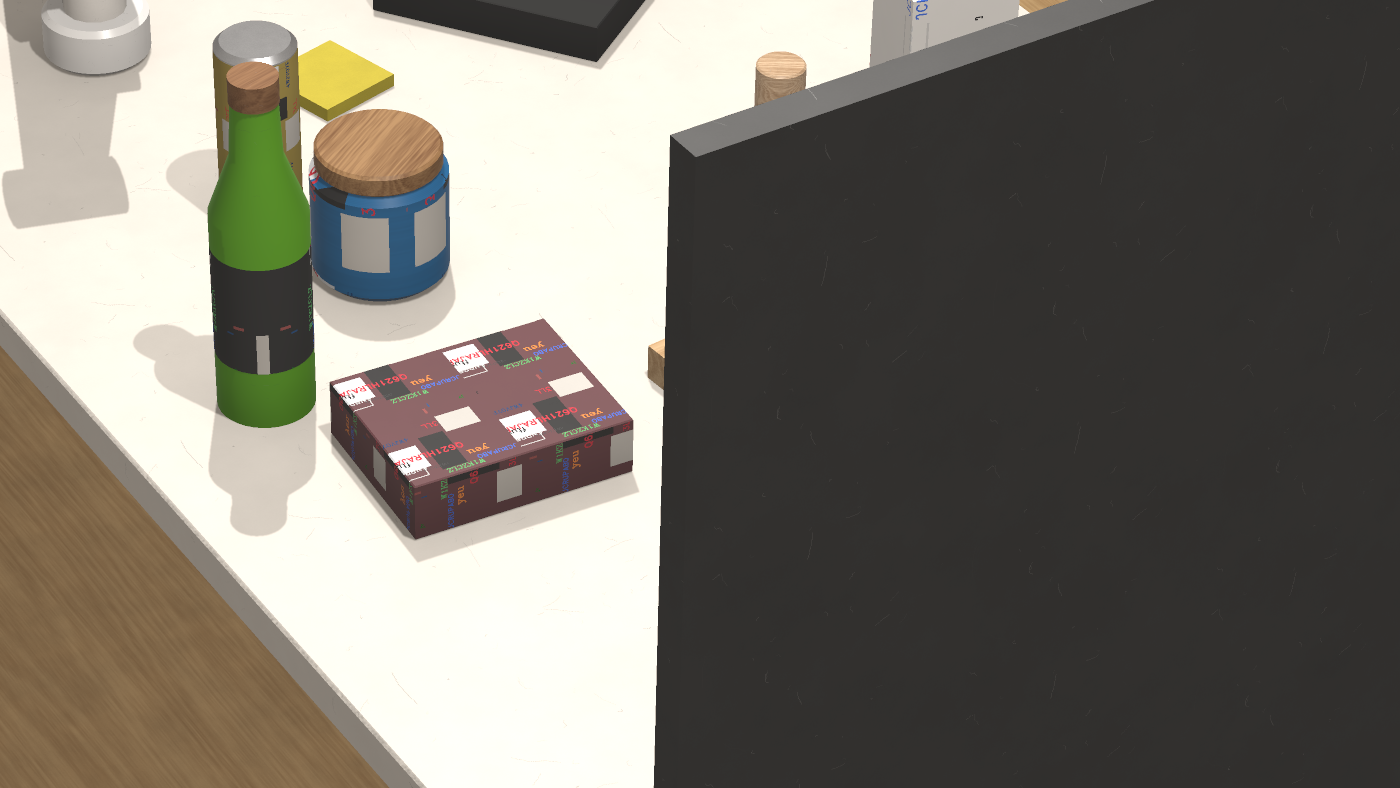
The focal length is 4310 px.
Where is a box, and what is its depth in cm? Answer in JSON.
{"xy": [480, 427], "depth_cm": 252.5}
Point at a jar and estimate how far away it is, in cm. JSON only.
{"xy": [379, 205], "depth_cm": 264.4}
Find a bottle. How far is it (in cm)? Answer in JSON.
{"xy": [260, 264], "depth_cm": 251.3}
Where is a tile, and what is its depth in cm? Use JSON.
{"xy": [338, 80], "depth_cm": 287.9}
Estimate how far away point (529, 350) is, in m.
2.588
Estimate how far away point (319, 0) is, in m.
2.978
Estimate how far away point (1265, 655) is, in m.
2.249
